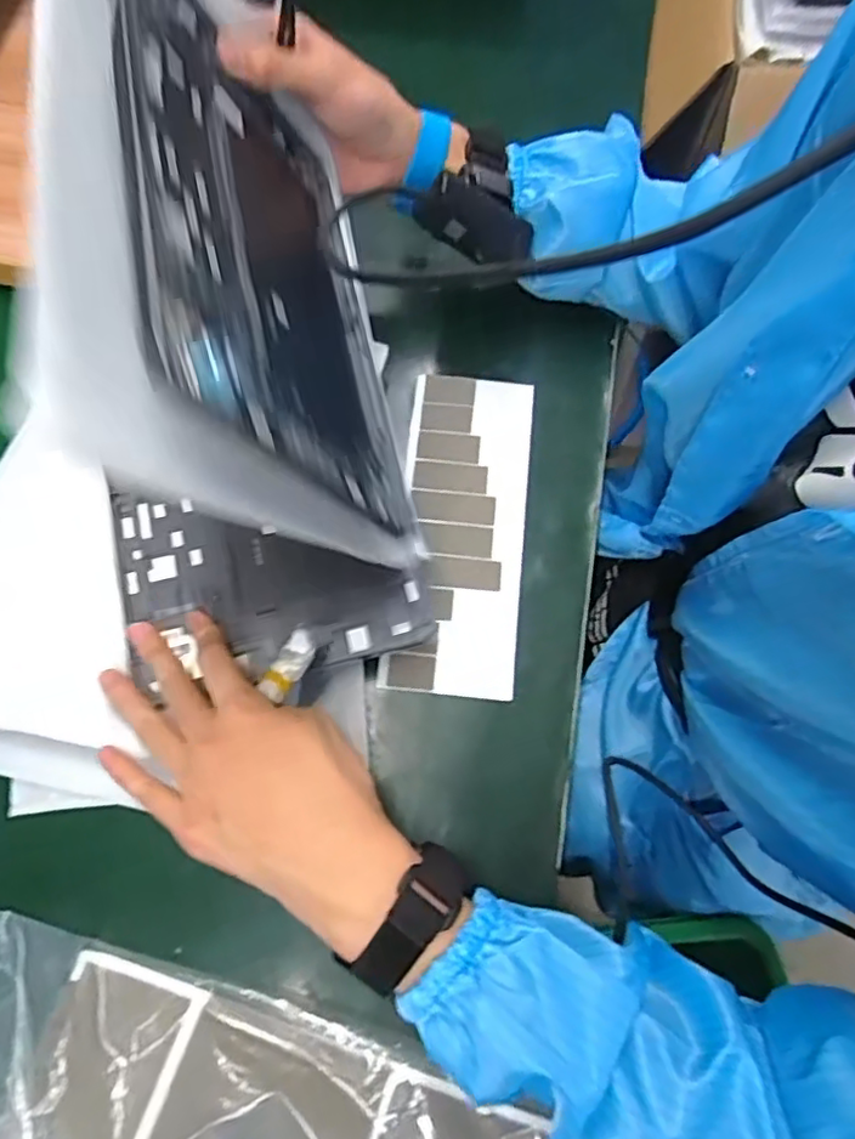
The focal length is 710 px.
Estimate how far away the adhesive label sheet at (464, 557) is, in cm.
45.9
